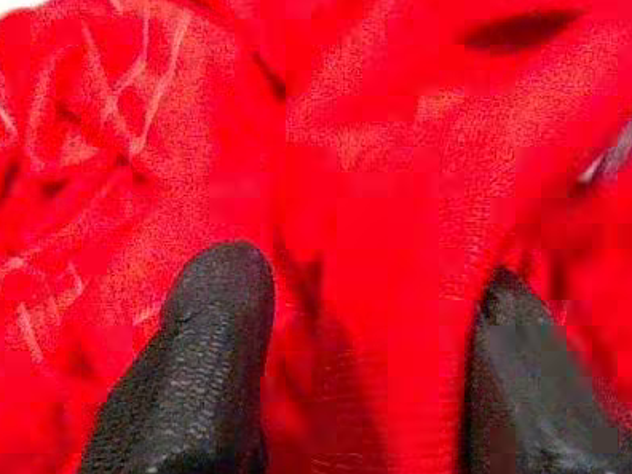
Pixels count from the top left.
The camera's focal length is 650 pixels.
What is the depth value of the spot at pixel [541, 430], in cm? Approximately 6.1 centimetres.
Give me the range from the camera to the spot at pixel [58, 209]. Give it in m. Approximately 0.155 metres.
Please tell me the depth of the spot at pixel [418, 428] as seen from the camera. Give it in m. Approximately 0.072 metres.
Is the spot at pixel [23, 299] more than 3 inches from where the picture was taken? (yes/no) Yes.
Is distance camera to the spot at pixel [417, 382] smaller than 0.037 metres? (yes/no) No.
